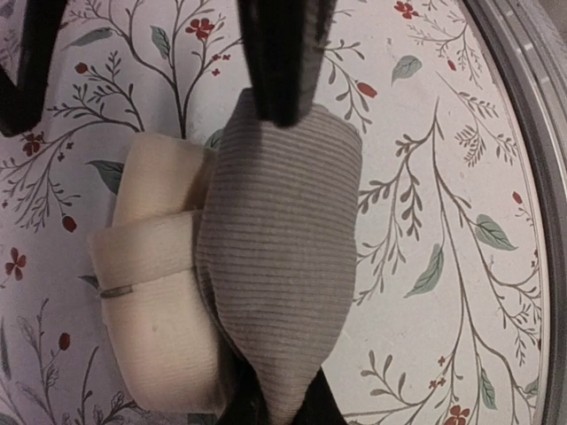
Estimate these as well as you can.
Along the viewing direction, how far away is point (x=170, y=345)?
0.077 metres
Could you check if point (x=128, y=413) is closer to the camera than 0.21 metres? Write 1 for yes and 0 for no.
1
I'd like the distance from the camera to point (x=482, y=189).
0.131 metres
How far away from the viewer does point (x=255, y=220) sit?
0.070 metres
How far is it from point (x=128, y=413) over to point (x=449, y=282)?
0.147 metres
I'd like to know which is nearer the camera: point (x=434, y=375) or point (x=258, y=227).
Point (x=258, y=227)
